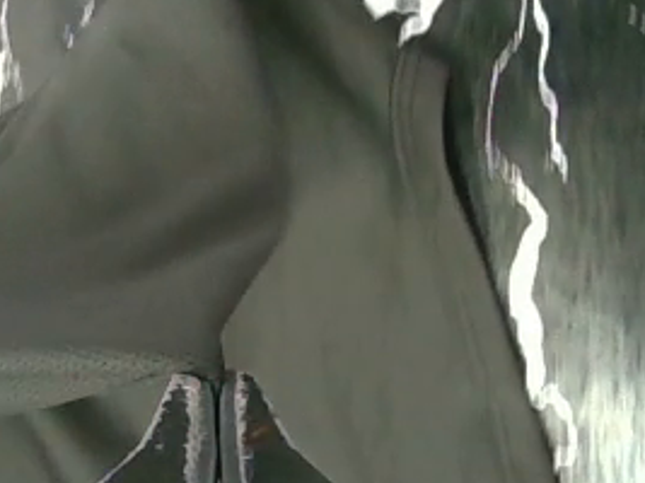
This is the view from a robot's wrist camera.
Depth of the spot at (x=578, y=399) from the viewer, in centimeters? The camera is 27 centimeters from the spot at (x=578, y=399).
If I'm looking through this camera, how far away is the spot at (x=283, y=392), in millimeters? 291 millimeters, roughly.
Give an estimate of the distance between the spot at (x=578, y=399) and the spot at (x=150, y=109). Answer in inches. About 6 inches.
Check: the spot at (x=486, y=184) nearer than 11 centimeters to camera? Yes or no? No.
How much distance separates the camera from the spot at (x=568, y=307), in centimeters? Close to 26 centimeters.
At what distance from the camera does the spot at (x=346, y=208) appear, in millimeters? 272 millimeters or so.
